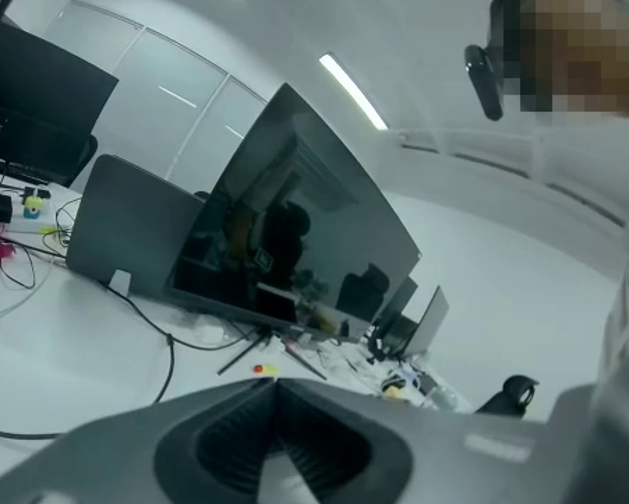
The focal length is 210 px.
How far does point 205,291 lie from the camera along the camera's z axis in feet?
1.010

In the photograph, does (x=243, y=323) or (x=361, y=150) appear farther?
(x=361, y=150)

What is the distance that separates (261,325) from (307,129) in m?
0.486

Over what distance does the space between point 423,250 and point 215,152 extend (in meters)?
3.088

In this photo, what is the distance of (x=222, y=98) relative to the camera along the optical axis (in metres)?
2.185

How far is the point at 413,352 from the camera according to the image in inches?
43.08

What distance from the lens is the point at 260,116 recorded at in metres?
0.262

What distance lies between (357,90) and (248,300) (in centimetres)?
283.4

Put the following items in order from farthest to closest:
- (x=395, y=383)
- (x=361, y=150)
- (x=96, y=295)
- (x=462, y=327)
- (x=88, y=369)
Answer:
(x=361, y=150), (x=462, y=327), (x=395, y=383), (x=96, y=295), (x=88, y=369)

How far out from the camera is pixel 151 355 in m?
0.253

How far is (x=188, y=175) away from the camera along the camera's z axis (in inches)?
88.88

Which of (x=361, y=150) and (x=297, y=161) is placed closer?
(x=297, y=161)

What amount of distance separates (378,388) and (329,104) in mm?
3675

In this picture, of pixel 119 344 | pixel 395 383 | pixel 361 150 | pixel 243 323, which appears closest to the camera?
pixel 119 344

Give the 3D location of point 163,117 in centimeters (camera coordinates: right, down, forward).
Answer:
(-165.2, -163.4, 185.4)

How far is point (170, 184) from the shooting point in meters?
0.318

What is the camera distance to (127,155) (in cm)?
173.0

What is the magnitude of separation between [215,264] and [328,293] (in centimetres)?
27.6

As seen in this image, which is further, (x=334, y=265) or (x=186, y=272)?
(x=334, y=265)

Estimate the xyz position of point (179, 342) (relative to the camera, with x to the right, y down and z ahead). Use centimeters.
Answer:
(-25.5, 17.4, 32.5)

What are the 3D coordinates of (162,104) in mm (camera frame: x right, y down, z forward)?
(-1644, -1792, 1787)

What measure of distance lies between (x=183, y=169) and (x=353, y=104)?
291.0 centimetres

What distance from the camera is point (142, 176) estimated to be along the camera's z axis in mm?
283
